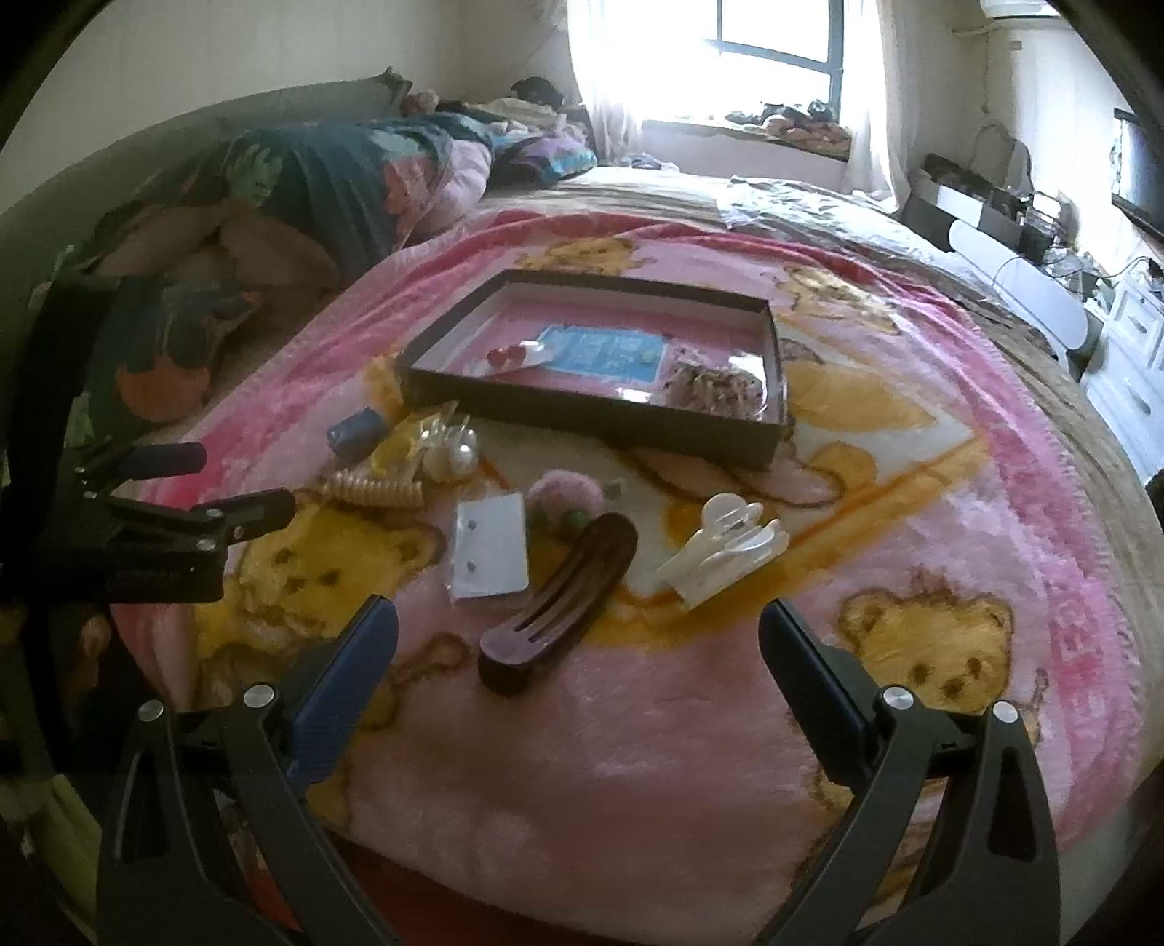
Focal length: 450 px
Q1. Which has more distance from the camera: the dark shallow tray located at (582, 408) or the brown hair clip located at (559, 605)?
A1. dark shallow tray

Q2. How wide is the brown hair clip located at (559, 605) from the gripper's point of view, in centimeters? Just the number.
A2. 3.0

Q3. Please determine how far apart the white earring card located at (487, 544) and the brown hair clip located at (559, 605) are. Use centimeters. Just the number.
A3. 5.5

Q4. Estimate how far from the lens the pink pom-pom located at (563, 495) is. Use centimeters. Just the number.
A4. 23.7

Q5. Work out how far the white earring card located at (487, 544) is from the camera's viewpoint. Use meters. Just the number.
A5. 0.233

